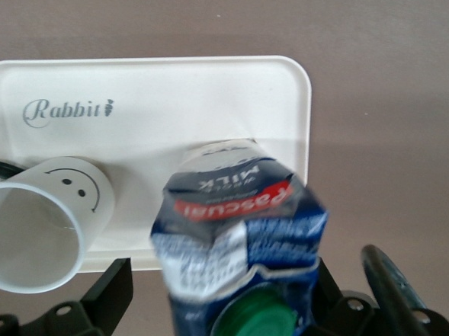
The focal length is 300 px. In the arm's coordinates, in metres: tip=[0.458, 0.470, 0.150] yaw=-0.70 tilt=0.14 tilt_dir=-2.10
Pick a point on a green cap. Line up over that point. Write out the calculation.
Green cap: pixel (259, 313)
Going straight down, the gripper lands at: (222, 176)
Gap right in the picture ≈ 0.017 m
Gap up in the picture ≈ 0.019 m (measured in the arm's xy plane; from this camera angle, the point appears below the landing spot)
Picture right, in the arm's axes = (cos(yaw), sin(yaw)) = (cos(-0.70), sin(-0.70)) = (0.765, -0.644)
Picture up, in the arm's axes = (-sin(yaw), cos(yaw)) = (0.644, 0.765)
Move = gap right · picture right + gap up · picture up = 0.017 · (0.765, -0.644) + 0.019 · (0.644, 0.765) = (0.025, 0.004) m
Target = tip + move = (0.458, 0.470) + (0.025, 0.004) = (0.483, 0.474) m
Distance to move = √(0.025² + 0.004²) = 0.025 m
Lined up before moving (within 0.02 m)? 0.025 ≥ 0.02, so no
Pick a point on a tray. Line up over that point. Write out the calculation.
Tray: pixel (130, 115)
Going straight down, the gripper lands at: (222, 176)
Gap right in the picture ≈ -0.087 m
Gap up in the picture ≈ 0.064 m
Picture right, in the arm's axes = (cos(yaw), sin(yaw)) = (cos(-0.70), sin(-0.70)) = (0.765, -0.644)
Picture up, in the arm's axes = (-sin(yaw), cos(yaw)) = (0.644, 0.765)
Move = gap right · picture right + gap up · picture up = -0.087 · (0.765, -0.644) + 0.064 · (0.644, 0.765) = (-0.025, 0.105) m
Target = tip + move = (0.458, 0.470) + (-0.025, 0.105) = (0.433, 0.575) m
Distance to move = √((-0.025)² + 0.105²) = 0.108 m
Lined up before moving (within 0.02 m)? 0.108 ≥ 0.02, so no
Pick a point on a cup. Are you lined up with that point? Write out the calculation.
Cup: pixel (52, 225)
Going straight down, the gripper lands at: (222, 176)
Gap right in the picture ≈ -0.168 m
Gap up in the picture ≈ -0.038 m
Picture right, in the arm's axes = (cos(yaw), sin(yaw)) = (cos(-0.70), sin(-0.70)) = (0.765, -0.644)
Picture up, in the arm's axes = (-sin(yaw), cos(yaw)) = (0.644, 0.765)
Move = gap right · picture right + gap up · picture up = -0.168 · (0.765, -0.644) + (-0.038) · (0.644, 0.765) = (-0.153, 0.079) m
Target = tip + move = (0.458, 0.470) + (-0.153, 0.079) = (0.305, 0.549) m
Distance to move = √((-0.153)² + 0.079²) = 0.172 m
Lined up (within 0.02 m)? 0.172 ≥ 0.02, so no
